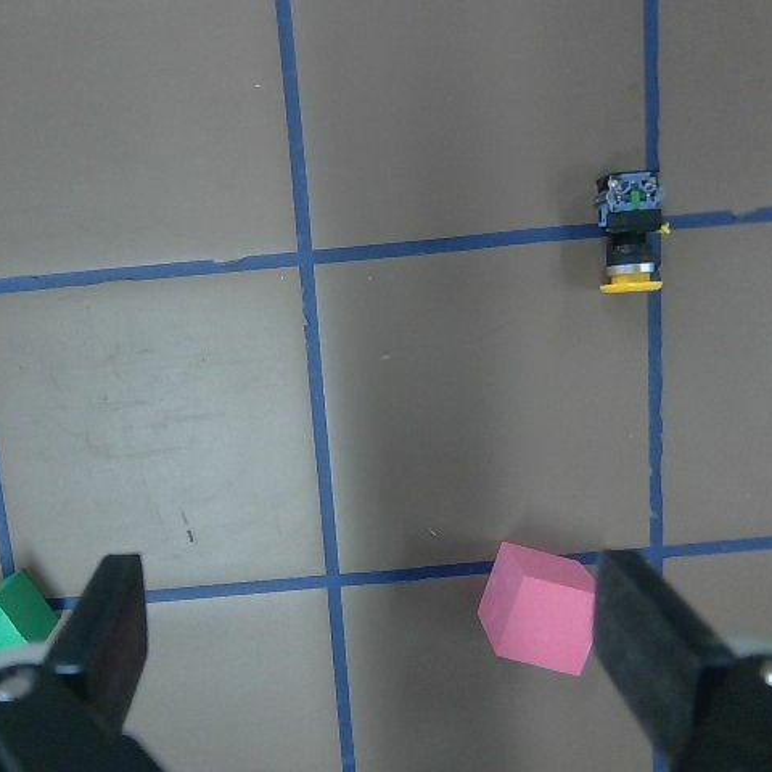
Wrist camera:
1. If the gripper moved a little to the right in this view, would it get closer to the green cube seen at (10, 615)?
No
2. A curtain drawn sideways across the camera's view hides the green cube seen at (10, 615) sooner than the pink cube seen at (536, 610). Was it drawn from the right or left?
Left
